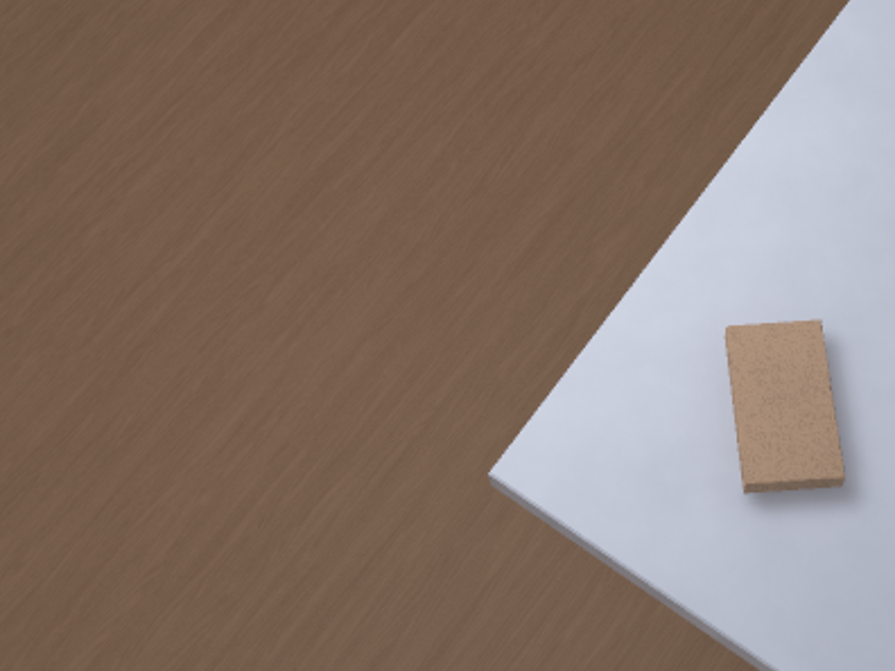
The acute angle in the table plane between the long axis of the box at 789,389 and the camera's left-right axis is 89°.
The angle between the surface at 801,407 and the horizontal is 0°.
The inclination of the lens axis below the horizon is 65°.
